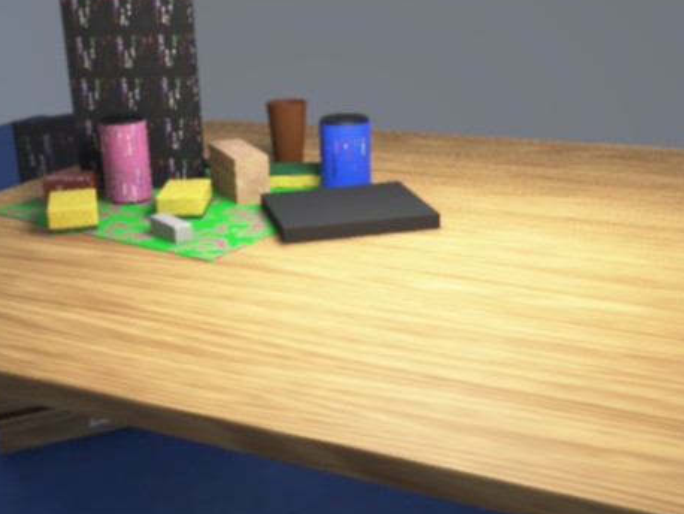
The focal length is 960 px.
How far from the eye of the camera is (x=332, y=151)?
1383mm

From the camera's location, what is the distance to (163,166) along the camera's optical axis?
1.466m

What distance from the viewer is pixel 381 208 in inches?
49.86

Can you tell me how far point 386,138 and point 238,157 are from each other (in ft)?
1.623

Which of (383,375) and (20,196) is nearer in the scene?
(383,375)

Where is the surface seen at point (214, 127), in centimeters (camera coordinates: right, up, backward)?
(-25.7, 26.0, -193.8)

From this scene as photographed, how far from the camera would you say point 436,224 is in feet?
4.076

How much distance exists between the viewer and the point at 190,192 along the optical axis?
1.326 m

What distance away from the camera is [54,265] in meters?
1.157

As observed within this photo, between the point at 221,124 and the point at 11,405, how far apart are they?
107.8cm

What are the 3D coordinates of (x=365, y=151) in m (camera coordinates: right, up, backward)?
(0.033, 0.152, -1.392)

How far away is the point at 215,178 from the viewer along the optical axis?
1.461m

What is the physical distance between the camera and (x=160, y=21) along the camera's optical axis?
4.579 ft

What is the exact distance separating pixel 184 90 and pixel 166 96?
29 millimetres

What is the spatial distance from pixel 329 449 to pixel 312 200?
61.2cm

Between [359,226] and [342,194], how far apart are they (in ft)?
0.423

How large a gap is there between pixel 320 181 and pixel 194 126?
20.6 centimetres

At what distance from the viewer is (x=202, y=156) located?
1.498 metres

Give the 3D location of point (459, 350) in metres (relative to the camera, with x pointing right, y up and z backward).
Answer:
(0.109, -0.087, -0.896)

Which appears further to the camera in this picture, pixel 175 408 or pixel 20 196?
pixel 20 196
